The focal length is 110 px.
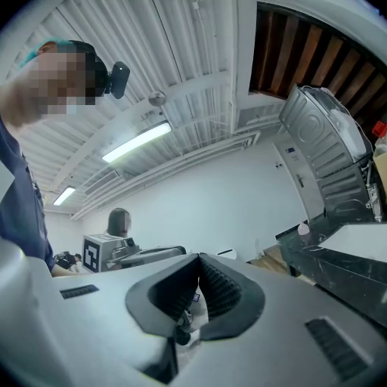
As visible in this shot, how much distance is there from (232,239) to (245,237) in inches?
10.85

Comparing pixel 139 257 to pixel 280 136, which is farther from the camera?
pixel 280 136

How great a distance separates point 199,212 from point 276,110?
2939mm

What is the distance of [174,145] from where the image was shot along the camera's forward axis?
2.30m

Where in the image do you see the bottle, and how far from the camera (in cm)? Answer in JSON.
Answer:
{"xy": [302, 228], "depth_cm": 56.5}

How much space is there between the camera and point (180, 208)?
2584 millimetres

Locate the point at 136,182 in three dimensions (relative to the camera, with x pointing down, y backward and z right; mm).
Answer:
(-269, -2640, -1394)

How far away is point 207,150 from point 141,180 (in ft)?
5.50

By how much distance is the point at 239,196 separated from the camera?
2.34 meters

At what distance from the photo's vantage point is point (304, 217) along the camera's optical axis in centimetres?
189.1

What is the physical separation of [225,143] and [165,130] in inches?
49.85

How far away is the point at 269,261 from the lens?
5.481 ft

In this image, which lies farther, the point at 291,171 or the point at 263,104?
the point at 291,171

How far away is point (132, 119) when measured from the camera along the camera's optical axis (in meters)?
1.42

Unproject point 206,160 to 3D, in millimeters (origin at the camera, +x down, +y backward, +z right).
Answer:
(-807, -2657, 294)

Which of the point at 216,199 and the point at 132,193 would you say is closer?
the point at 216,199

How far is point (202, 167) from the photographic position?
2646mm

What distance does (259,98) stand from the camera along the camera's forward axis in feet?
4.42
